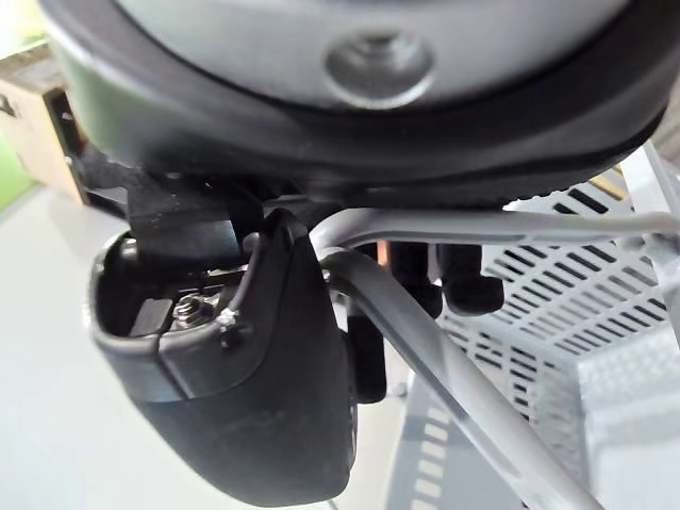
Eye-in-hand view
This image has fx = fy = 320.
Taking depth into account, what's the distance between the point at (340, 399) and the point at (428, 215) in m? Return JSON. Answer: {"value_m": 0.060}
Estimate the distance between the camera and the point at (333, 456). (Unit: m) Return JSON. Answer: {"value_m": 0.079}
the depth at the point at (565, 225) in m? Return JSON. Answer: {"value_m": 0.128}
From the camera, how far is the point at (428, 215) in m? Return JSON. Answer: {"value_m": 0.101}
Calculate the distance from the point at (609, 79) to the point at (565, 225). (Unit: m) Return JSON. Answer: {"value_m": 0.092}
If you measured from the camera, would the point at (609, 79) or the point at (335, 423) be closer? Return JSON. Answer: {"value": "point at (609, 79)"}
